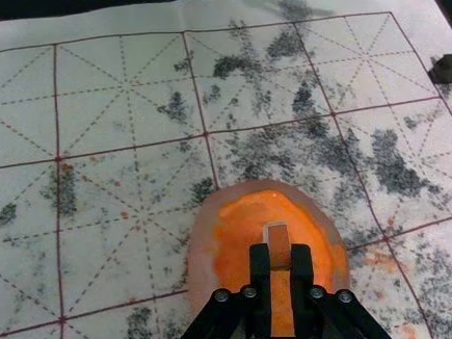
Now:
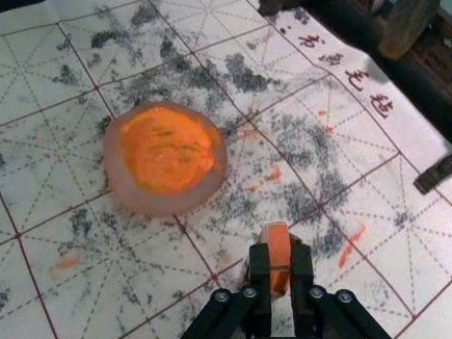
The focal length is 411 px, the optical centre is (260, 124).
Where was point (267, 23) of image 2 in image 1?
[437, 95]
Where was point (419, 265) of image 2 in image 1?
out of view
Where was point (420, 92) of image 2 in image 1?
out of view
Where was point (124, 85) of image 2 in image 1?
[238, 140]
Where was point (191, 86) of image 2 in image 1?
[321, 164]
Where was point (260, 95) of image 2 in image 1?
[408, 202]
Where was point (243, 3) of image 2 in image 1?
[412, 58]
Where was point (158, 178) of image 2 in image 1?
hidden
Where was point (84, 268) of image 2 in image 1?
out of view
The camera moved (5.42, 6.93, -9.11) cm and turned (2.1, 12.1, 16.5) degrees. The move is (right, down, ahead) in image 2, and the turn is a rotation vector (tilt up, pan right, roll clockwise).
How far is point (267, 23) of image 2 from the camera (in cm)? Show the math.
Match in image 1: (437, 95)
Lens distortion: small
Corrected for the turn = (437, 95) rotated by (-2.1, -12.1, -16.5) degrees = (330, 77)
Disparity in x = 330 - 267 = 63 px
Pixels from centre = 330 - 260 = 70 px
Depth = (focal length × move right - pixels from centre × move ahead) / disparity = (411 × 5.42 - 70 × (-9.11)) / 63 = (2227.62 - (-637.7)) / 63 = 2865.32 / 63 = 45.5 cm
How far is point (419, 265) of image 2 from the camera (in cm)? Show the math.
Match in image 1: out of view, so can't triangulate
Depth by eye ≈ 30.3 cm
